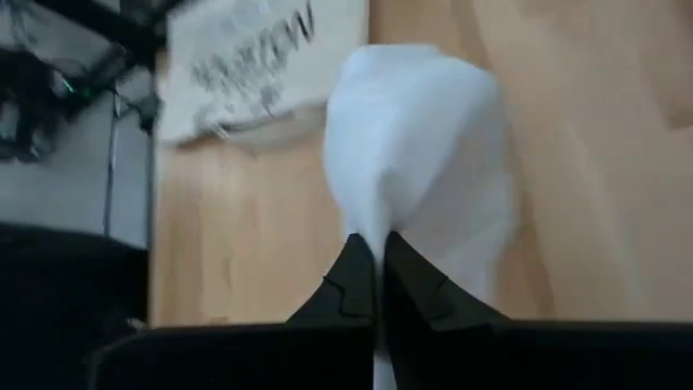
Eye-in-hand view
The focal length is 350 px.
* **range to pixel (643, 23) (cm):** 20.2
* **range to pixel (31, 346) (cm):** 35.5
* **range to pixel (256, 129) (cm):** 34.2
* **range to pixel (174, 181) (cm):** 43.2
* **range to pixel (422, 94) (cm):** 13.3
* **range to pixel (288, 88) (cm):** 32.2
